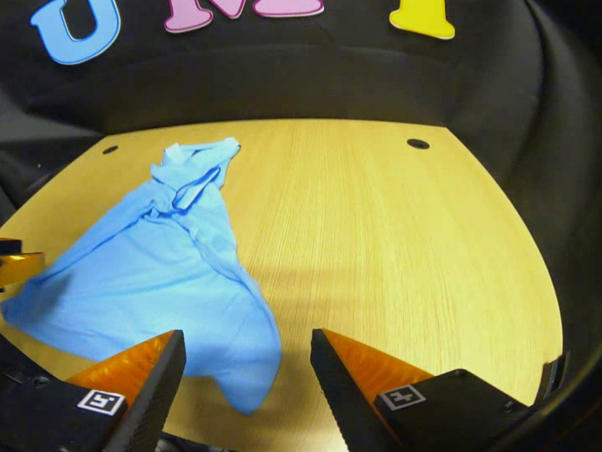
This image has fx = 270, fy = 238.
Not the pixel distance, the real one: how far is the point at x=324, y=195 from the point at x=345, y=208? Answer in cm. Roughly is fine.
4
The point at x=221, y=37 and the point at x=235, y=210: distance? Answer in cm. Roughly is fine.
47
The point at x=368, y=168: less than 100 cm from camera?
Yes
What distance is the point at x=221, y=37 from the camera at? Answer in cm. Roughly is fine.
44
Let me know the depth of the point at x=83, y=266. Answer in cm. Roughly is fine.
26
For my depth test, please say which of the point at x=324, y=195 and the point at x=95, y=102 is the farther object.
point at x=95, y=102
